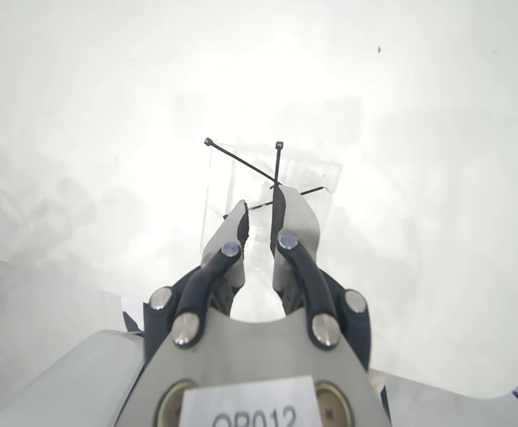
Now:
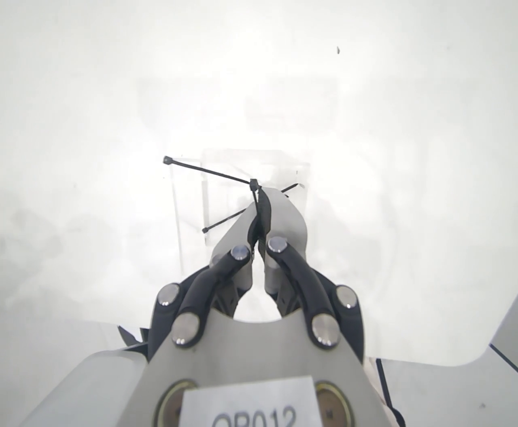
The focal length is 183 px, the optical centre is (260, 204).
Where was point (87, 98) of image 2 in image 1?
[142, 86]
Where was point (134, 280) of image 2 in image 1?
[154, 257]
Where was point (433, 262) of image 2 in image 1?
[458, 280]
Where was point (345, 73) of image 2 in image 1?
[383, 79]
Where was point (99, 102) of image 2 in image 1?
[152, 90]
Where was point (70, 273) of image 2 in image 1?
[98, 243]
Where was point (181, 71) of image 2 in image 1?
[228, 68]
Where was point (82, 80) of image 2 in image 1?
[141, 70]
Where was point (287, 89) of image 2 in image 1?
[324, 90]
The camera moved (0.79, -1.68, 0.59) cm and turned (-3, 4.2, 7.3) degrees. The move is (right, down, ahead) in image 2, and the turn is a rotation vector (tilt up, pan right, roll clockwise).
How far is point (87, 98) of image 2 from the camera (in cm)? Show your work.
Same point in image 1: (142, 86)
Lens distortion: small
Without the rotation = (142, 86) rotated by (3, -4.2, -7.3) degrees = (101, 83)
Shift in y = 83 - 98 = -15 px
Pixels from centre = 83 - 204 = -121 px
Depth = (focal length * move down - pixels from centre * move ahead) / shift = (183 * (-1.68) - (-121) * 0.59) / (-15) = (-307.44 - (-71.39)) / (-15) = -236.05 / (-15) = 15.7 cm
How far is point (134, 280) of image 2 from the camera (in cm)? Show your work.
Same point in image 1: (154, 257)
Lens distortion: small
Without the rotation = (154, 257) rotated by (3, -4.2, -7.3) degrees = (145, 263)
Shift in y = 263 - 280 = -17 px
Pixels from centre = 263 - 204 = 59 px
Depth = (focal length * move down - pixels from centre * move ahead) / shift = (183 * (-1.68) - 59 * 0.59) / (-17) = (-307.44 - 34.81) / (-17) = -342.25 / (-17) = 20.1 cm
